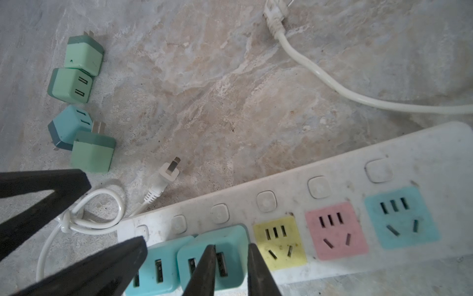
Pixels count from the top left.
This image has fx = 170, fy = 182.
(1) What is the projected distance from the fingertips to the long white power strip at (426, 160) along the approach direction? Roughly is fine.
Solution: 0.04 m
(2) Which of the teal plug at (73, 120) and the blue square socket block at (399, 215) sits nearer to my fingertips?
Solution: The blue square socket block
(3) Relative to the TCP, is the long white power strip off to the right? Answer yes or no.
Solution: Yes
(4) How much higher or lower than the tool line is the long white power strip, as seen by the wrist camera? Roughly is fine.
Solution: Up 0.03 m
